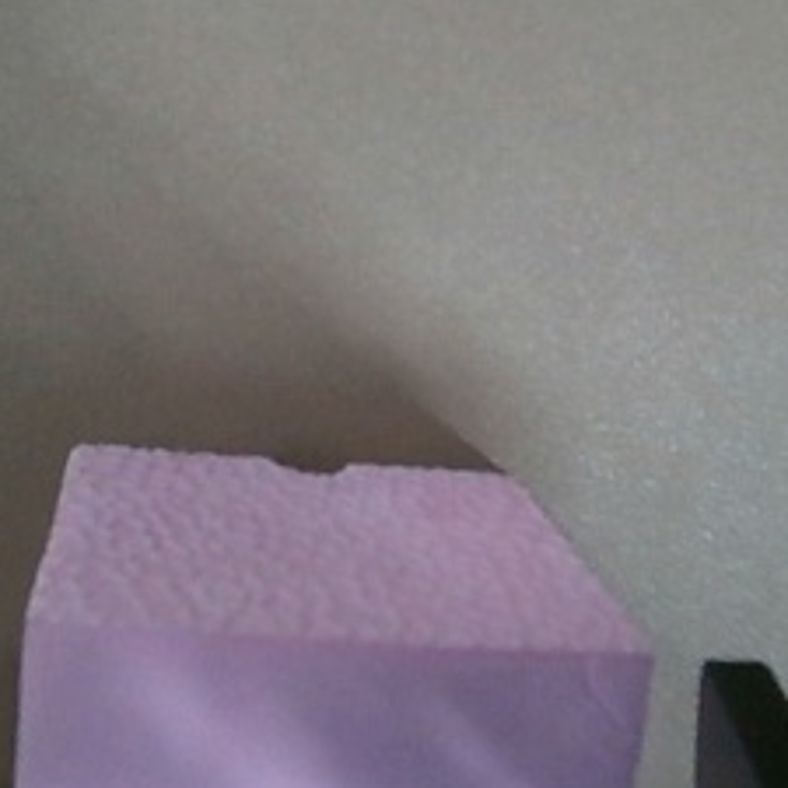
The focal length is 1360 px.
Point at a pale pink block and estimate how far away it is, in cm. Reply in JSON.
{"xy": [330, 719], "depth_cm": 12.4}
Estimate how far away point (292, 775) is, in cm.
12.4
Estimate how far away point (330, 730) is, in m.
0.124
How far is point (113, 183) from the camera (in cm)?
17.7
